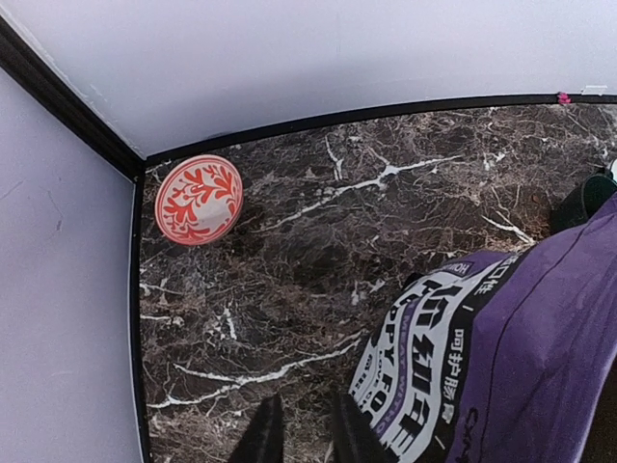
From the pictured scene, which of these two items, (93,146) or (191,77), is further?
(93,146)

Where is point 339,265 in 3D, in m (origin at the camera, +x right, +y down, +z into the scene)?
(0.045, 0.038, 0.380)

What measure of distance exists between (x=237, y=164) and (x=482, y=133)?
350 mm

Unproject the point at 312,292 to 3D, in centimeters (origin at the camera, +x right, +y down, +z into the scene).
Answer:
(1.4, 6.8, 37.5)

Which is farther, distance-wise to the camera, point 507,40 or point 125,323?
point 125,323

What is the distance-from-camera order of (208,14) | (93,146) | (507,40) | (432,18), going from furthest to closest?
(93,146) → (507,40) → (432,18) → (208,14)

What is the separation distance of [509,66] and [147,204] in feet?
1.89

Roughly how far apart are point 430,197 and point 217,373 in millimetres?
335

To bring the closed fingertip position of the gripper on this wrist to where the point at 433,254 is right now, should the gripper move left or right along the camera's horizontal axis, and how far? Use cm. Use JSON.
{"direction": "right", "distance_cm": 15.2}

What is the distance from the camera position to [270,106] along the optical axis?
1.432 feet

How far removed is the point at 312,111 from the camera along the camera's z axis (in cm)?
45.0

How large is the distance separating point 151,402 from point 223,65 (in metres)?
0.43

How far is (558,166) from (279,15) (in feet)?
1.39

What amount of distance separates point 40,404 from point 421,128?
1.897ft

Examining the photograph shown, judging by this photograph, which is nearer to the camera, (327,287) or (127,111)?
(327,287)

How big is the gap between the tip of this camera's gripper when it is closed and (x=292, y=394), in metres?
0.28

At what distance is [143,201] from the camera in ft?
1.50

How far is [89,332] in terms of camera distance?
1.151 feet

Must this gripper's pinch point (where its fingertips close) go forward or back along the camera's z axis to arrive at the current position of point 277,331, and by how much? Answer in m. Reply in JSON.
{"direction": "forward", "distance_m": 0.274}

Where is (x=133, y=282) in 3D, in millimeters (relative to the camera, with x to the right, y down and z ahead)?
(-243, 71, 436)

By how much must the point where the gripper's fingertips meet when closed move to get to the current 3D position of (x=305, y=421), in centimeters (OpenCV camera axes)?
(0.2, 15.4, 23.5)

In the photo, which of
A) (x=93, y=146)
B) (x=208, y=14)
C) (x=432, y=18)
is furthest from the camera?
(x=93, y=146)

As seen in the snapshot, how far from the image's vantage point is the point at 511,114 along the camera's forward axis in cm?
40.9

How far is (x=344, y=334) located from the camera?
353mm

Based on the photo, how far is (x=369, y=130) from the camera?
0.43 meters

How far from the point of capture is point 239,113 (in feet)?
1.46

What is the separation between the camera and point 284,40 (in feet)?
1.10
